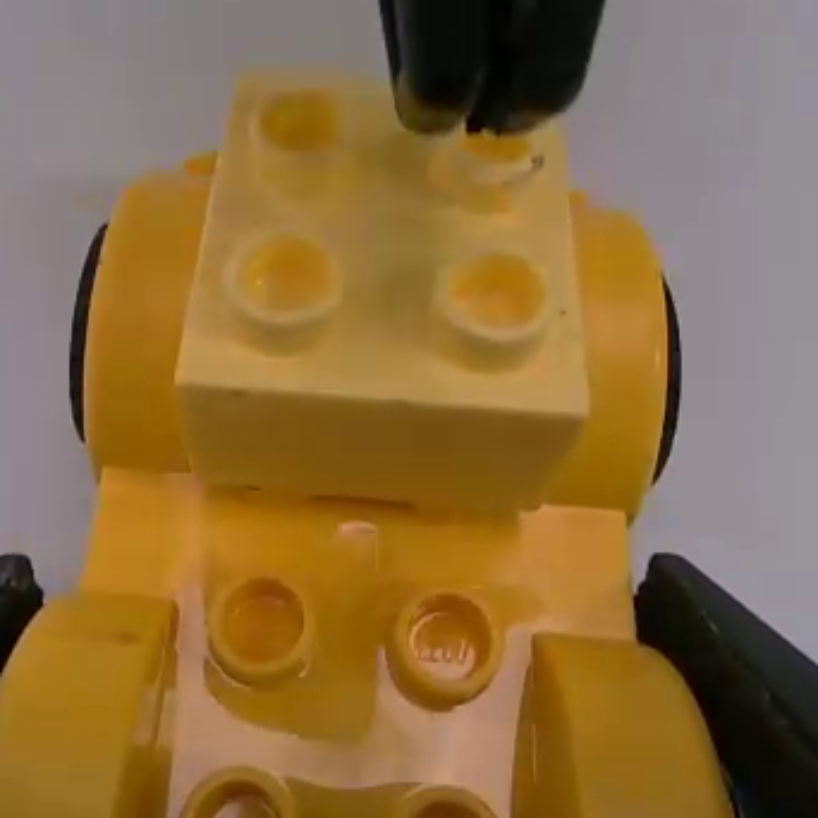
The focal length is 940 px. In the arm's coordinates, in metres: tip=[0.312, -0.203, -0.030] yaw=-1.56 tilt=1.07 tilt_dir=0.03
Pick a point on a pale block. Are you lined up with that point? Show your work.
Pale block: at (383, 441)
Where the gripper would land if lowered straight down: (324, 612)
Error right in the image ≈ 0.006 m
Error up in the image ≈ 0.006 m
Image right, in the arm's axes = (cos(yaw), sin(yaw)) = (cos(-1.56), sin(-1.56)) = (0.011, -1.000)
Image up, in the arm's axes = (-sin(yaw), cos(yaw)) = (1.000, 0.011)
Move = error right · image right + error up · image up = 0.006 · (0.011, -1.000) + 0.006 · (1.000, 0.011) = (0.006, -0.006) m
Target = tip + move = (0.312, -0.203) + (0.006, -0.006) = (0.318, -0.209) m
Length of the move = √(0.006² + (-0.006)²) = 0.008 m
Lined up (within 0.02 m)? 0.008 < 0.02, so yes
